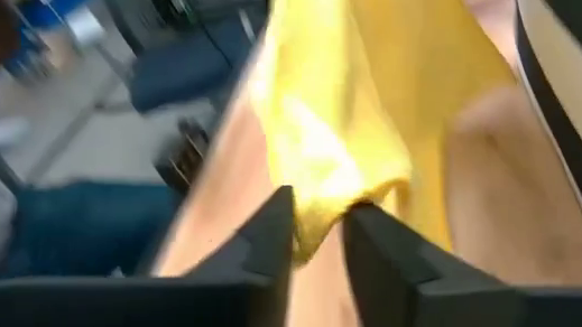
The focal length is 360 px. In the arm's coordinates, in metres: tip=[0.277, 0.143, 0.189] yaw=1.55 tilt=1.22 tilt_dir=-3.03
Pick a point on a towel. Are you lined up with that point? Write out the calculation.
Towel: pixel (317, 201)
Spot straight below the gripper: (318, 201)
Offset right in the picture ≈ 0.002 m
Offset up in the picture ≈ -0.008 m
Picture right, in the arm's axes = (cos(yaw), sin(yaw)) = (cos(1.55), sin(1.55)) = (0.021, 1.000)
Picture up, in the arm's axes = (-sin(yaw), cos(yaw)) = (-1.000, 0.021)
Move = offset right · picture right + offset up · picture up = 0.002 · (0.021, 1.000) + (-0.008) · (-1.000, 0.021) = (0.008, 0.002) m
New position = tip + move = (0.277, 0.143) + (0.008, 0.002) = (0.285, 0.145) m
Length of the move = √(0.008² + 0.002²) = 0.008 m
Lined up (within 0.02 m)? 0.008 < 0.02, so yes
